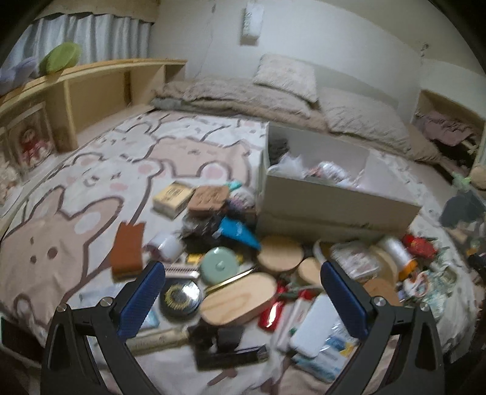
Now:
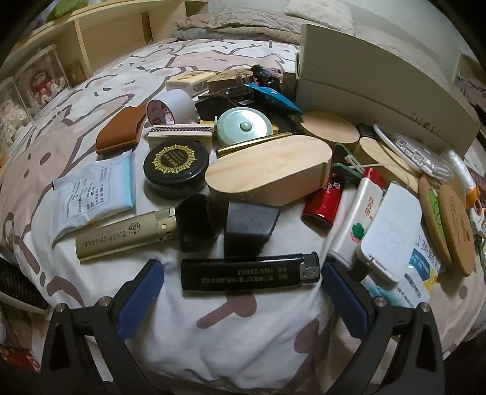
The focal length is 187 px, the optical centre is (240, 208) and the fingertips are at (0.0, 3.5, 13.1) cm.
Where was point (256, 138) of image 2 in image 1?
[228, 278]
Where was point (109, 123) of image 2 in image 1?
[114, 245]
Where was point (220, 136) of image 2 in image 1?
[204, 277]
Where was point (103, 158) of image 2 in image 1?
[118, 281]
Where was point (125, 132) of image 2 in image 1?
[132, 262]
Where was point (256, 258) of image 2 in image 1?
[234, 351]
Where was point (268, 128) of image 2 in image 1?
[236, 266]
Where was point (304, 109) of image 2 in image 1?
[262, 235]
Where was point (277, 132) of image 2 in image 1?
[242, 266]
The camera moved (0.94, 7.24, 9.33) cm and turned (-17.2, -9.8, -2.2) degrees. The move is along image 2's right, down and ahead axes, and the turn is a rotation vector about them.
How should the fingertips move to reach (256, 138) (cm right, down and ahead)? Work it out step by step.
In image 1: (228, 278)
Lens distortion: too large to triangulate
Depth ≈ 13.6 cm
Right of the camera ≈ 1.2 cm
Down from the camera ≈ -5.4 cm
Offset = (right, down, depth) − fingertips = (1.2, -5.4, 13.6) − (0.0, 3.5, 13.1) = (1.2, -8.9, 0.5) cm
Between the fingers? no
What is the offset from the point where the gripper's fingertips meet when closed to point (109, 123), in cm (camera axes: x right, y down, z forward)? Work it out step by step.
In image 1: (114, 245)
Lens distortion: too large to triangulate
Depth ≈ 15.9 cm
Right of the camera ≈ -15.2 cm
Down from the camera ≈ -9.8 cm
Offset = (right, down, depth) − fingertips = (-15.2, -9.8, 15.9) − (0.0, 3.5, 13.1) = (-15.2, -13.3, 2.8) cm
Between the fingers? no
